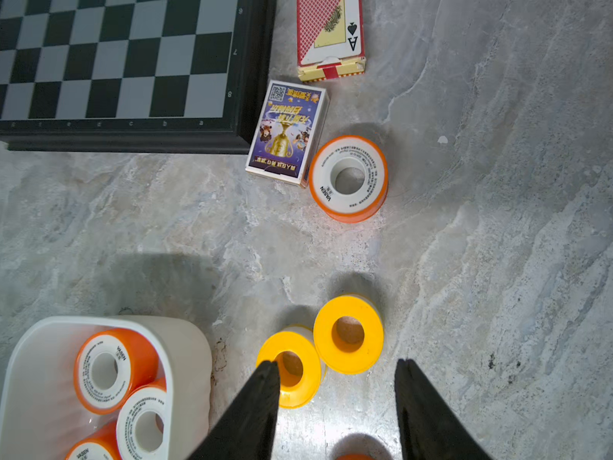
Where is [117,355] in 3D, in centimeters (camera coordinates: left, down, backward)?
(17.6, 10.9, -26.2)

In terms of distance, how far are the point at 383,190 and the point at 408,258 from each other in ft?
0.200

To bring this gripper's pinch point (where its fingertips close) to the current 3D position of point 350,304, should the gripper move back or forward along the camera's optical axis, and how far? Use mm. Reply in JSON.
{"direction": "forward", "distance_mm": 115}

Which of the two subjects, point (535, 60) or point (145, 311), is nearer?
point (535, 60)

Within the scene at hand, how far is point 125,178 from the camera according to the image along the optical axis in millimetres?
311

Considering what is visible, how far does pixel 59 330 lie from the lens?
25.2 cm

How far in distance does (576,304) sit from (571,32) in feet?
0.718

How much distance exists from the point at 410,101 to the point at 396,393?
23.1 cm

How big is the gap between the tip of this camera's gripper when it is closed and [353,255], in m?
0.148

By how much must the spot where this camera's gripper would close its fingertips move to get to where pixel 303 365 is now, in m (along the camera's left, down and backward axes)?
(0.012, 0.055, -0.122)

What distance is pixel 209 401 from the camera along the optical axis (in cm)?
25.6

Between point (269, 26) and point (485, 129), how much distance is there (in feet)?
0.781

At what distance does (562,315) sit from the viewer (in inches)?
7.30

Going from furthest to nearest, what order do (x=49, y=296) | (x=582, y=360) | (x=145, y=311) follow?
1. (x=49, y=296)
2. (x=145, y=311)
3. (x=582, y=360)

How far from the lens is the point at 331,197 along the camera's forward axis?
0.732ft

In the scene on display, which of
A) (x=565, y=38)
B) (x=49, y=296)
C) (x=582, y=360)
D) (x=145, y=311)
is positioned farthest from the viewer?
(x=49, y=296)

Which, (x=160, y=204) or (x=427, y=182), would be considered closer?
(x=427, y=182)

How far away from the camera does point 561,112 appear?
7.83 inches

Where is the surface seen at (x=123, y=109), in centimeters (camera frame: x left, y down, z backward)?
(18.0, -11.2, -27.6)

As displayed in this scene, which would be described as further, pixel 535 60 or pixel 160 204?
pixel 160 204

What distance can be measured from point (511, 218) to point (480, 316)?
0.081m

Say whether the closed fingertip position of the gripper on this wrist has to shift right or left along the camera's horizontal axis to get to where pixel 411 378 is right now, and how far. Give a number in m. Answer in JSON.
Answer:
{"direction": "right", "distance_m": 0.023}

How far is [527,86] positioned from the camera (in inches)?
8.17

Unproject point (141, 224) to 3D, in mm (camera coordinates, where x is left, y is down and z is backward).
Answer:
(178, -6, -301)

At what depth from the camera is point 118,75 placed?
0.282 m

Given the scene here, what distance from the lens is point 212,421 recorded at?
26.0cm

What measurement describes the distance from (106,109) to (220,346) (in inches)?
9.83
